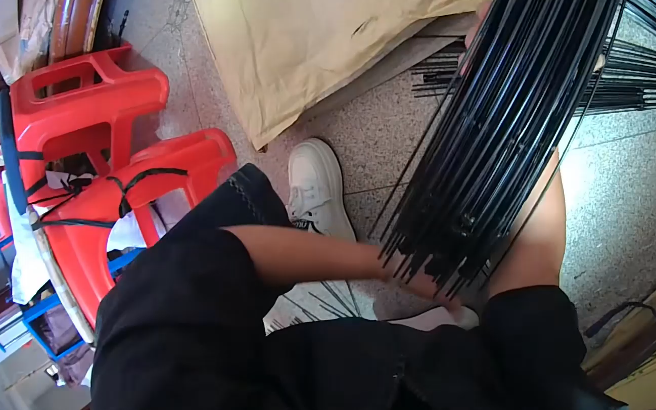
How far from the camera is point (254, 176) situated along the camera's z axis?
1.393ft

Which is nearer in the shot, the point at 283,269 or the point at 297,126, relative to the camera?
the point at 283,269

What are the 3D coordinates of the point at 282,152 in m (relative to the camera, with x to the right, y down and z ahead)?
(-0.098, -0.108, 0.643)

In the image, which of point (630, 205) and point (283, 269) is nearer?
point (283, 269)

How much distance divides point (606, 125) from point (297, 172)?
544mm

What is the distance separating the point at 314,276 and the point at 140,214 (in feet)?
2.502

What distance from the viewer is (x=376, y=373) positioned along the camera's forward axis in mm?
188

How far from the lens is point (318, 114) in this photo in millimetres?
569

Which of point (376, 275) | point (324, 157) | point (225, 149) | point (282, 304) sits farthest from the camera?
point (282, 304)

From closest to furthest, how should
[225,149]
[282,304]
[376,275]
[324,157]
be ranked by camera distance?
[376,275], [324,157], [225,149], [282,304]

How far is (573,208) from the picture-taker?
411 mm

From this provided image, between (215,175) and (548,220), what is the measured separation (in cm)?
62.5

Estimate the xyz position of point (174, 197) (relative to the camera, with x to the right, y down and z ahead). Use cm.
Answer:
(-54.5, -1.2, 100.0)

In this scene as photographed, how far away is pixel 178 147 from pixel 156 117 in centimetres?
35.4

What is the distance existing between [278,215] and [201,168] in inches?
11.42

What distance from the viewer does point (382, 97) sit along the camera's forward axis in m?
0.495

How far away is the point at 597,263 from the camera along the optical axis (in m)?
0.418

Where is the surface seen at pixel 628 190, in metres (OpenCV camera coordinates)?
(0.510, -0.005, 0.347)

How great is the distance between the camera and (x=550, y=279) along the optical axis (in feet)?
0.819

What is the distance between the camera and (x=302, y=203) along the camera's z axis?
0.536 metres

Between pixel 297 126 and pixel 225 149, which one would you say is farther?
pixel 225 149

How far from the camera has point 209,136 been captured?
28.20 inches

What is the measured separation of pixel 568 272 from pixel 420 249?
0.428 m
